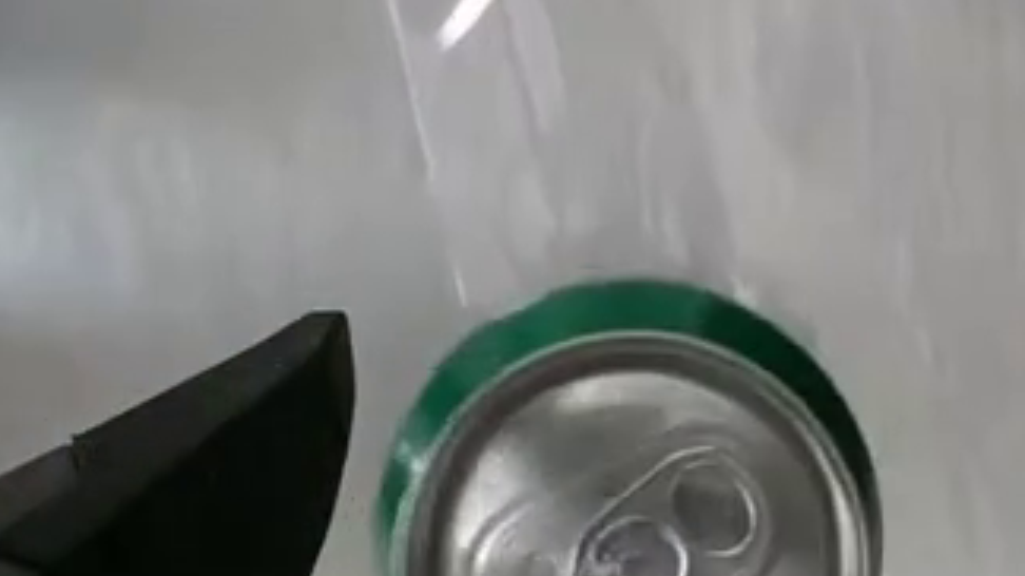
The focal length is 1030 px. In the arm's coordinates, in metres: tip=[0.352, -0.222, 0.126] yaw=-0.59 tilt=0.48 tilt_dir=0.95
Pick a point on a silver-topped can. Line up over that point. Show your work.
Silver-topped can: at (627, 498)
Where the gripper would land: (696, 364)
Offset right in the picture ≈ -0.008 m
Offset up in the picture ≈ -0.015 m
Picture right, in the arm's axes = (cos(yaw), sin(yaw)) = (cos(-0.59), sin(-0.59)) = (0.831, -0.556)
Picture up, in the arm's axes = (-sin(yaw), cos(yaw)) = (0.556, 0.831)
Move = offset right × picture right + offset up × picture up = -0.008 × (0.831, -0.556) + (-0.015) × (0.556, 0.831) = (-0.015, -0.008) m
Goal = tip + move = (0.352, -0.222) + (-0.015, -0.008) = (0.337, -0.230) m
Distance to move = √((-0.015)² + (-0.008)²) = 0.017 m
Lined up before moving (within 0.02 m)? 0.017 < 0.02, so yes
